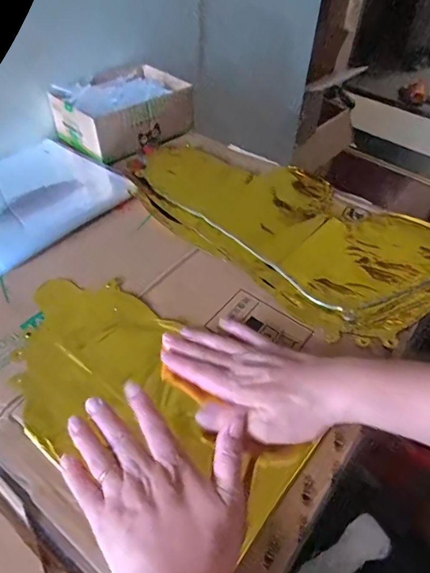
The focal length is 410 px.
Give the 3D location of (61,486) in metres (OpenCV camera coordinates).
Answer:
(-0.115, 0.149, 0.309)

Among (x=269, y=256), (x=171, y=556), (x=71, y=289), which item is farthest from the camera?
(x=269, y=256)

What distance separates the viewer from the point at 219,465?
0.292 m

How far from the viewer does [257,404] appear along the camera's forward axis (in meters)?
0.314

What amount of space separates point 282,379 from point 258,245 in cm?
30.9

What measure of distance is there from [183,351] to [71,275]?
0.169 meters

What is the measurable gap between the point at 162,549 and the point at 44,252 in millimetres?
339

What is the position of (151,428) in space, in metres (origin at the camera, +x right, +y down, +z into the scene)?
(-0.048, 0.108, 0.316)

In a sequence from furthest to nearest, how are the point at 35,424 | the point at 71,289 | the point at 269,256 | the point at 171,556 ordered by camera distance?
the point at 269,256, the point at 71,289, the point at 35,424, the point at 171,556

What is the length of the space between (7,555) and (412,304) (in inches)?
16.39

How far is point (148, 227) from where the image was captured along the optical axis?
501 mm

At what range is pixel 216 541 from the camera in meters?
0.257

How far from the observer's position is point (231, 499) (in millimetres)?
276

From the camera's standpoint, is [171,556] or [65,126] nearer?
[171,556]

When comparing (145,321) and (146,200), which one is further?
(146,200)

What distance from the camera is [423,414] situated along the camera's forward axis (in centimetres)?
30.1

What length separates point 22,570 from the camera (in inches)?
10.80

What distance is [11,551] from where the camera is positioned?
11.06 inches

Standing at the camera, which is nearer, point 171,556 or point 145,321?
point 171,556

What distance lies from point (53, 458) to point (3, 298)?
0.187m

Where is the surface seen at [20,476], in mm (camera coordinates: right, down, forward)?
(-147, 144, 313)

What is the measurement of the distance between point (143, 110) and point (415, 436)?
526 mm

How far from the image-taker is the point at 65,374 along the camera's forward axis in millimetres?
369
